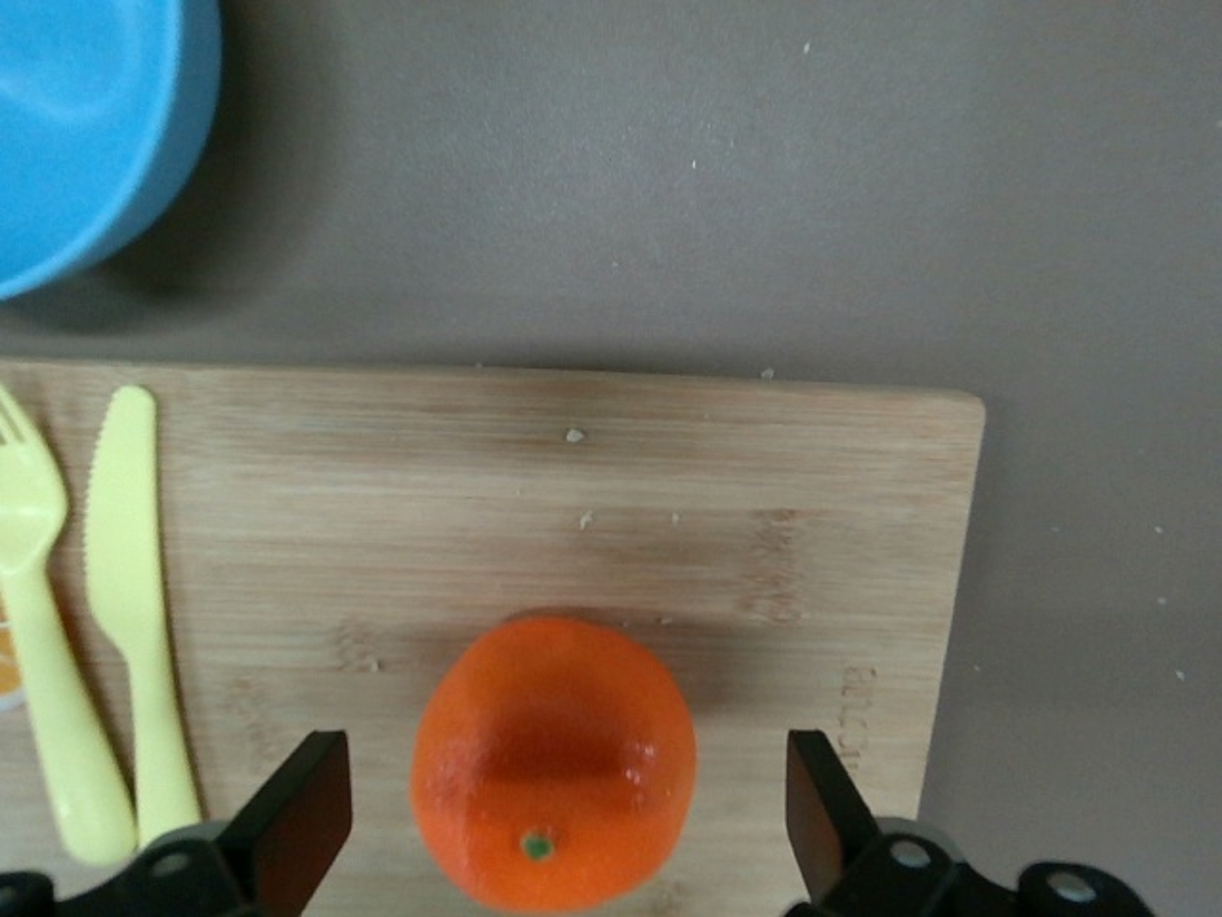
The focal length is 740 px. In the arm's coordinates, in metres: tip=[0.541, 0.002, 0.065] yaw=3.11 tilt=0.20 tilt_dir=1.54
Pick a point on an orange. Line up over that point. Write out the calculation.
Orange: at (554, 759)
Going straight down, the gripper lands at: (572, 721)
Offset right in the picture ≈ -0.005 m
Offset up in the picture ≈ -0.007 m
Picture right, in the arm's axes = (cos(yaw), sin(yaw)) = (cos(3.11), sin(3.11)) = (-1.000, 0.032)
Picture up, in the arm's axes = (-sin(yaw), cos(yaw)) = (-0.032, -1.000)
Move = offset right · picture right + offset up · picture up = -0.005 · (-1.000, 0.032) + (-0.007) · (-0.032, -1.000) = (0.005, 0.007) m
Goal = tip + move = (0.541, 0.002) + (0.005, 0.007) = (0.546, 0.009) m
Length of the move = √(0.005² + 0.007²) = 0.009 m
Already lined up (within 0.02 m)? 0.009 < 0.02, so yes
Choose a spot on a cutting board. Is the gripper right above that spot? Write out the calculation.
Cutting board: at (766, 530)
Going straight down, the gripper lands at: (572, 721)
Offset right in the picture ≈ 0.053 m
Offset up in the picture ≈ 0.027 m
Picture right, in the arm's axes = (cos(yaw), sin(yaw)) = (cos(3.11), sin(3.11)) = (-1.000, 0.032)
Picture up, in the arm's axes = (-sin(yaw), cos(yaw)) = (-0.032, -1.000)
Move = offset right · picture right + offset up · picture up = 0.053 · (-1.000, 0.032) + 0.027 · (-0.032, -1.000) = (-0.054, -0.025) m
Goal = tip + move = (0.541, 0.002) + (-0.054, -0.025) = (0.487, -0.023) m
Length of the move = √((-0.054)² + (-0.025)²) = 0.060 m
Lined up (within 0.02 m)? 0.060 ≥ 0.02, so no
